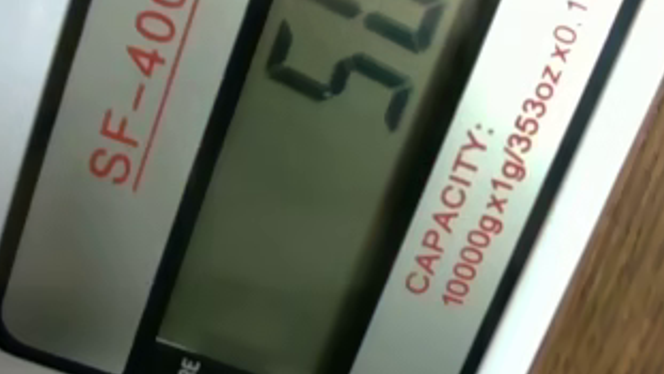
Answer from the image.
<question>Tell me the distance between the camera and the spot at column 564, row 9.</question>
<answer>0.076 m</answer>
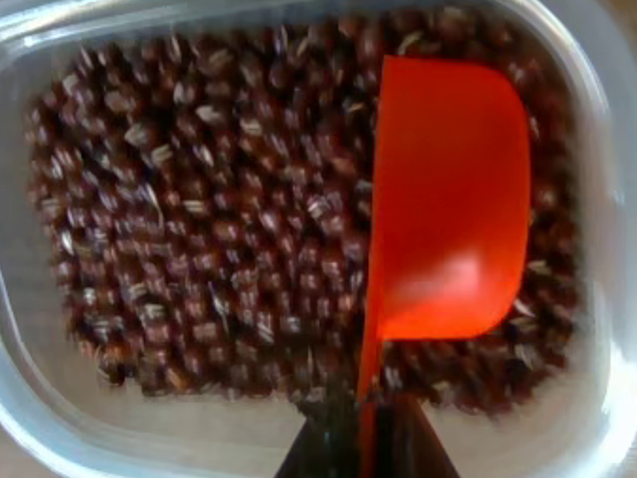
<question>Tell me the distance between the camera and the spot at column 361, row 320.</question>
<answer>0.147 m</answer>
